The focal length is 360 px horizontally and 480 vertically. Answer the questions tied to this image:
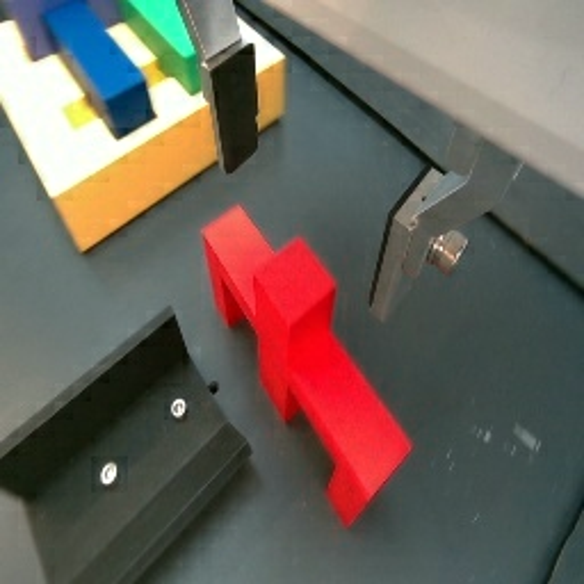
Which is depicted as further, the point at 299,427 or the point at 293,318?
the point at 299,427

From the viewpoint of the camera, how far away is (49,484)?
0.720 ft

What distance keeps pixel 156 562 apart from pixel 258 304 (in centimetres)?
13.2

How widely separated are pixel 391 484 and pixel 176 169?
0.27 meters

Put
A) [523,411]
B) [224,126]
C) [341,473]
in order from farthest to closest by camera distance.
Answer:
[523,411]
[341,473]
[224,126]

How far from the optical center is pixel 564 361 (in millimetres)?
271

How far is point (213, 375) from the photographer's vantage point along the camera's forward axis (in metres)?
0.26

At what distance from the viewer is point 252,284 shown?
0.707 feet

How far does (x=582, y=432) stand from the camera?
24.7cm

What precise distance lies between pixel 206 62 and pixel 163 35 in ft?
0.70

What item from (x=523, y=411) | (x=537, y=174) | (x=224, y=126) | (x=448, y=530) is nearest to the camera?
(x=224, y=126)

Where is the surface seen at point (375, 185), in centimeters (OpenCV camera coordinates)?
(8.8, -7.8, 35.0)

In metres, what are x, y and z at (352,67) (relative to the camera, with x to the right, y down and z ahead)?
(0.076, -0.191, 0.401)

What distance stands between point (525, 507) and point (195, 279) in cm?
26.5

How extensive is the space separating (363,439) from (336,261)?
15.2 centimetres

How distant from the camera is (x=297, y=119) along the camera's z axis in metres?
0.39

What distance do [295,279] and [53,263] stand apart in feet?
0.79

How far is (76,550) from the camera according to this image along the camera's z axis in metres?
0.20

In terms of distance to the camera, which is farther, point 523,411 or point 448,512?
point 523,411

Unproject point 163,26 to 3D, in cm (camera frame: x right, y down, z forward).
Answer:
(-11.0, -17.9, 31.7)

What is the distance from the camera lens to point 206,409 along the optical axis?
0.24 metres

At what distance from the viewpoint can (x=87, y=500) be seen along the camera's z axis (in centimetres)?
21.6

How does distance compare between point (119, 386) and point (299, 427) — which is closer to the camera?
point (119, 386)
